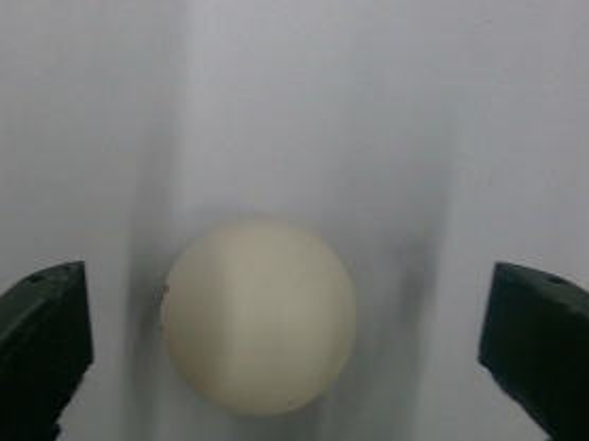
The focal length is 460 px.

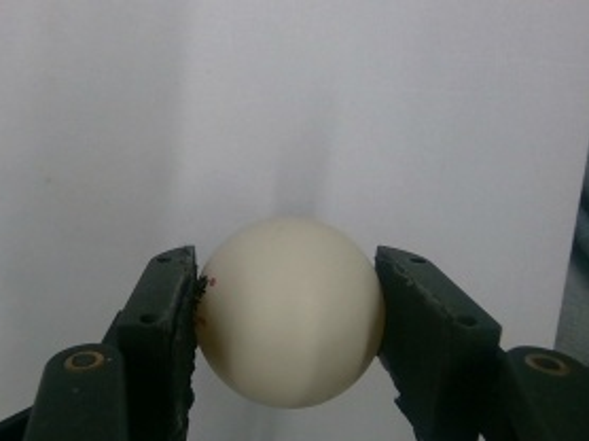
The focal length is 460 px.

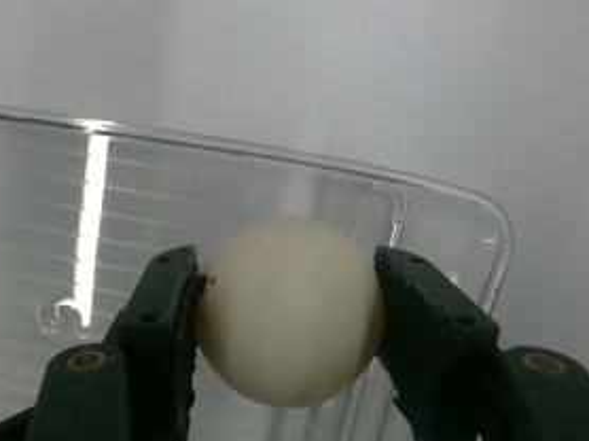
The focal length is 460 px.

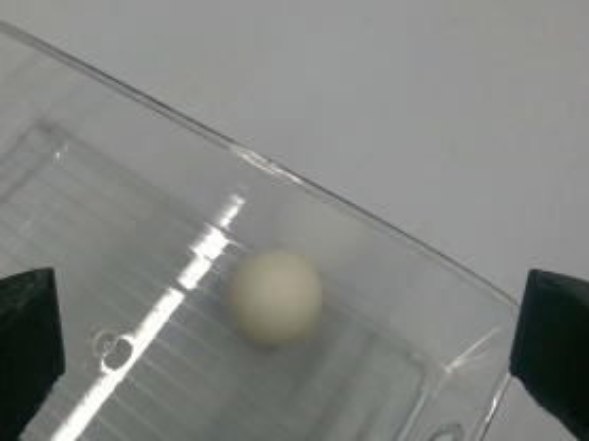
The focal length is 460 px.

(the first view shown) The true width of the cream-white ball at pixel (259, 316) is 0.039 metres.
